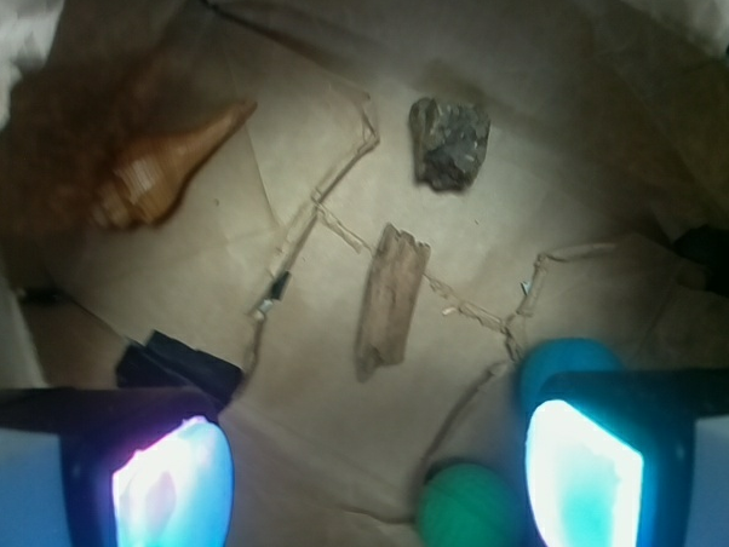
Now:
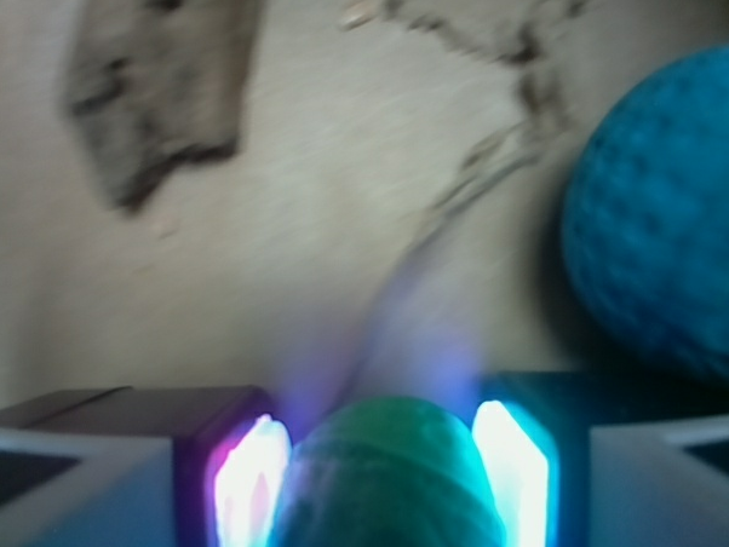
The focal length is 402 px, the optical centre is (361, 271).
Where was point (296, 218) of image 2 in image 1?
[422, 385]
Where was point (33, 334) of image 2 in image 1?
[318, 422]
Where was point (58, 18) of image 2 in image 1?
[331, 302]
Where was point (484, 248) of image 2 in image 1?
[490, 399]
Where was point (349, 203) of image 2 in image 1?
[442, 381]
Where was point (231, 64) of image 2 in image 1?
[403, 332]
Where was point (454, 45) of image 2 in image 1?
[483, 324]
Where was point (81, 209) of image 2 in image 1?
[341, 377]
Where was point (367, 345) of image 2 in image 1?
[445, 431]
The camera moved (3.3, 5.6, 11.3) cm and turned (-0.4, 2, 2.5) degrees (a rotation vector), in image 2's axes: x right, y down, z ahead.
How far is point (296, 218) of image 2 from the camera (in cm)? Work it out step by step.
Match in image 1: (422, 385)
Lens distortion: small
With the camera's turn undone = (422, 385) rotated by (0.4, -2, -2.5) degrees = (412, 379)
Parallax in y = 379 - 218 = 161 px
Pixels from centre = 379 - 271 = 108 px
Depth = (focal length * move down - pixels from centre * move ahead) / parallax = (402 * 5.6 - 108 * 11.3) / 161 = (2251.2 - 1220.4) / 161 = 1030.8 / 161 = 6.4 cm
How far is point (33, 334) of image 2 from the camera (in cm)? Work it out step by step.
Match in image 1: (318, 422)
Lens distortion: too large to triangulate
Estimated depth: about 6.4 cm
